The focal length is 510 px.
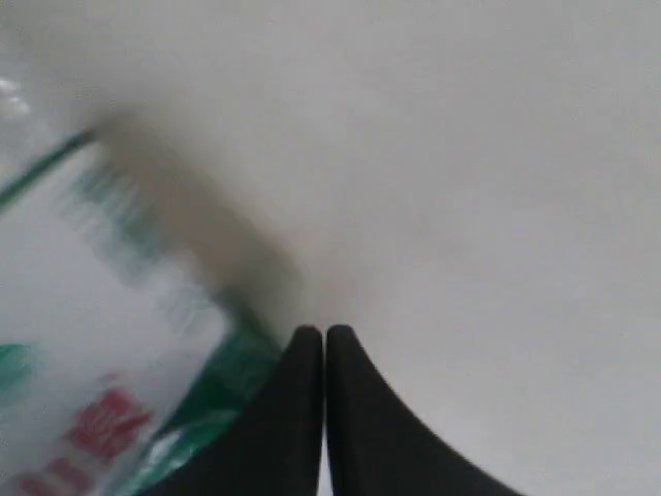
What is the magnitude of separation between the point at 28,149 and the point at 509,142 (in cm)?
9.3

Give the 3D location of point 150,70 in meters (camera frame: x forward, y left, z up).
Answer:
(0.089, 0.031, 0.027)

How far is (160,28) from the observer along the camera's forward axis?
0.276ft

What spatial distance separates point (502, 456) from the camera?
130mm

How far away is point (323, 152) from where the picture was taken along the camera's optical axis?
9.0 cm

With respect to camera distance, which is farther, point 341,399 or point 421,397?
point 421,397

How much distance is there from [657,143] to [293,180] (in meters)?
0.059

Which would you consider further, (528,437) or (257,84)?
(528,437)

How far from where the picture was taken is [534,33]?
7.2 cm

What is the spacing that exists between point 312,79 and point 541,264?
0.175 feet

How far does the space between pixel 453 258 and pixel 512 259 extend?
0.035ft

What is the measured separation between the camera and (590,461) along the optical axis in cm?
12.6

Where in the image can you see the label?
(94, 414)

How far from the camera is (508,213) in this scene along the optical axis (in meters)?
0.090

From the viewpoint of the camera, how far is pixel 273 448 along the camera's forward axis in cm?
6.9

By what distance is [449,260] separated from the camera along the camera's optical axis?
9.8 cm

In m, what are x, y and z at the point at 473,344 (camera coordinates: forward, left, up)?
(0.110, -0.031, -0.025)

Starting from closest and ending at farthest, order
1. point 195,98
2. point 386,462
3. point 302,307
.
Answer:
point 386,462
point 195,98
point 302,307
